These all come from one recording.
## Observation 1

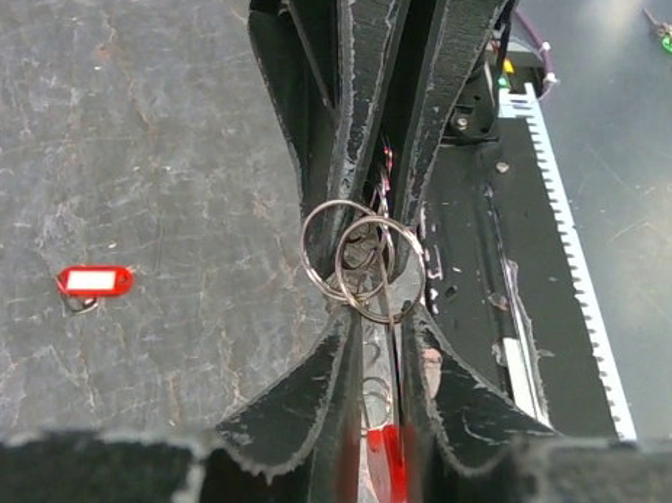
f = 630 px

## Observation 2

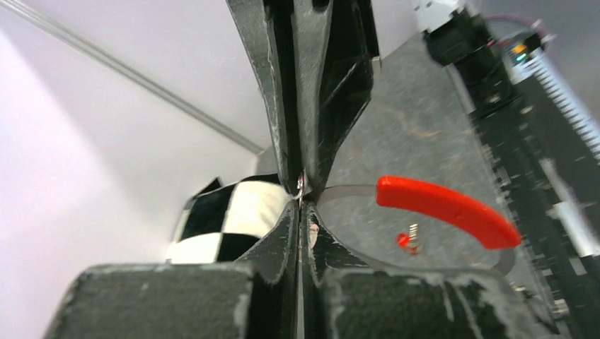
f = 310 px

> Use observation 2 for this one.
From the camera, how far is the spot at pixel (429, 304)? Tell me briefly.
Measured from the camera, the spot at pixel (429, 304) is 3.1 cm away.
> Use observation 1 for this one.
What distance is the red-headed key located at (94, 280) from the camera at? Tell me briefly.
The red-headed key located at (94, 280) has a depth from the camera of 44.5 cm.
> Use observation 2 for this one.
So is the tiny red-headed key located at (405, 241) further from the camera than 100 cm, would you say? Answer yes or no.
No.
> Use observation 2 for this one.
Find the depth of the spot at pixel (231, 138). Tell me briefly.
Seen from the camera, the spot at pixel (231, 138) lies at a depth of 113.6 cm.
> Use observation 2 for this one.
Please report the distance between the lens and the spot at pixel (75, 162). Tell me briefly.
In camera coordinates, the spot at pixel (75, 162) has a depth of 74.5 cm.
